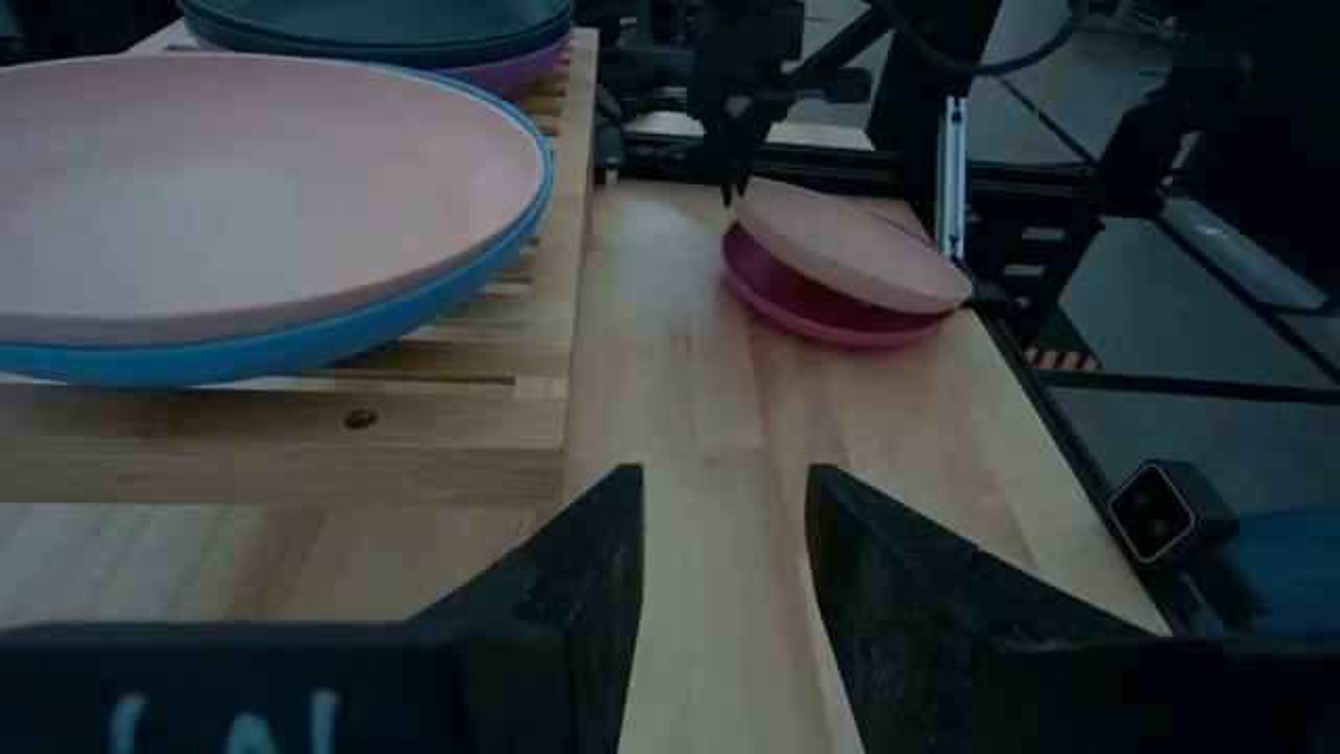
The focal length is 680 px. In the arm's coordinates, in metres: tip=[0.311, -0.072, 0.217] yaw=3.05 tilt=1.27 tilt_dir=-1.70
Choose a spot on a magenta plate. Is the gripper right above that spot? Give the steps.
Magenta plate: pixel (807, 313)
Going straight down, the gripper lands: below the picture
Offset right in the picture ≈ 0.109 m
Offset up in the picture ≈ 0.365 m
Picture right, in the arm's axes = (cos(yaw), sin(yaw)) = (cos(3.05), sin(3.05)) = (-0.996, 0.091)
Picture up, in the arm's axes = (-sin(yaw), cos(yaw)) = (-0.091, -0.996)
Move = offset right · picture right + offset up · picture up = 0.109 · (-0.996, 0.091) + 0.365 · (-0.091, -0.996) = (-0.142, -0.354) m
Target = tip + move = (0.311, -0.072) + (-0.142, -0.354) = (0.169, -0.426) m
Length of the move = √((-0.142)² + (-0.354)²) = 0.381 m
Lined up (within 0.02 m)? 0.381 ≥ 0.02, so no
